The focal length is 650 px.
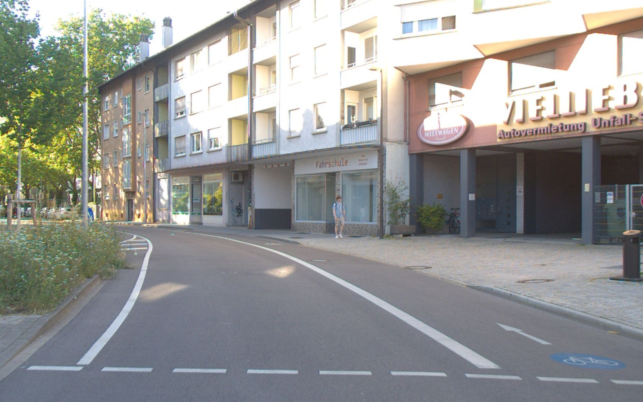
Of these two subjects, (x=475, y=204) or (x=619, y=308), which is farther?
(x=475, y=204)

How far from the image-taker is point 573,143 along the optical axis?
26.0 m

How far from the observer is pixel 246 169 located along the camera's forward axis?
4261 centimetres

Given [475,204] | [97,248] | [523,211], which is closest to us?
[97,248]

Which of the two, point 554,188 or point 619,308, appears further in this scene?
point 554,188

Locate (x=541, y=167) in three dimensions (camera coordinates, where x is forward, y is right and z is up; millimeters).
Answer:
(29382, 9912, 1425)

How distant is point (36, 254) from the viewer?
1072cm

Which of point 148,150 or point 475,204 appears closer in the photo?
point 475,204

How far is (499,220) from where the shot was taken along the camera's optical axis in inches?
1194

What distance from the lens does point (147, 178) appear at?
175 ft

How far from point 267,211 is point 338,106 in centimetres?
1002

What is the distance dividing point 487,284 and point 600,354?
20.5ft

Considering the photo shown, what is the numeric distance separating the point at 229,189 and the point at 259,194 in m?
3.56

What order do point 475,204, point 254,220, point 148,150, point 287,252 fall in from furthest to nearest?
point 148,150
point 254,220
point 475,204
point 287,252

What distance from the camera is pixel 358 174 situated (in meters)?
31.6

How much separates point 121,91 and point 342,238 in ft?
130

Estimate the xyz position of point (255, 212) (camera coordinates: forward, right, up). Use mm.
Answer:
(39068, -4010, -689)

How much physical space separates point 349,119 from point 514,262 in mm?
15332

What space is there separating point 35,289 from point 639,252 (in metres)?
10.8

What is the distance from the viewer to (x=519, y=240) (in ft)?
78.9

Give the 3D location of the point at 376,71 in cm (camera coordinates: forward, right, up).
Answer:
(2960, 250, 561)

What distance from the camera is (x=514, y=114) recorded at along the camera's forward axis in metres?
24.8

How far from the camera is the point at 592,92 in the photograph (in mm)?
22134
